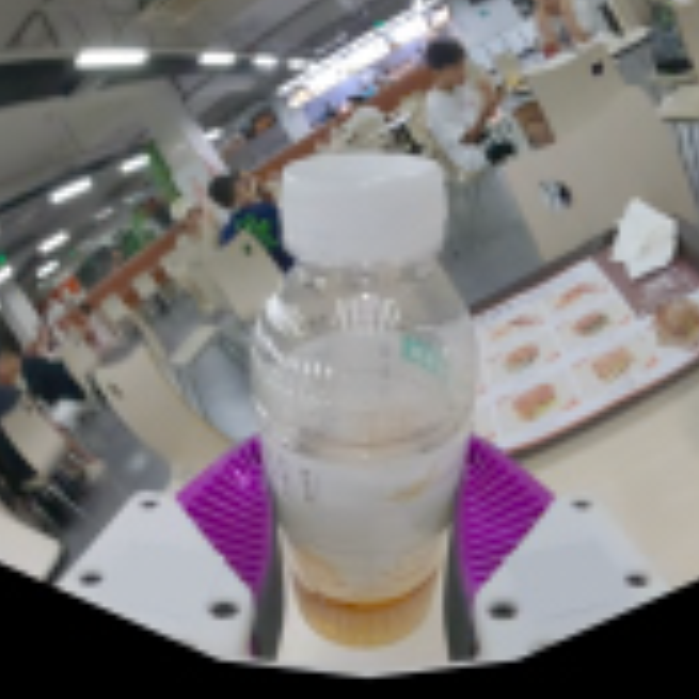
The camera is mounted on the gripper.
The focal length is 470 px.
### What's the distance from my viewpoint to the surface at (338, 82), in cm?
680.8 cm

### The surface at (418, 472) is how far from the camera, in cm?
10.3 cm

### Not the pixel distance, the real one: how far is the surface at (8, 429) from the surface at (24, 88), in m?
2.942 m

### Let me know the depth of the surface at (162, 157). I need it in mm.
6797 mm

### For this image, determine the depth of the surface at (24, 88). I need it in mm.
2897 mm

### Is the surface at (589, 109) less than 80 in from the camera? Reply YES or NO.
YES

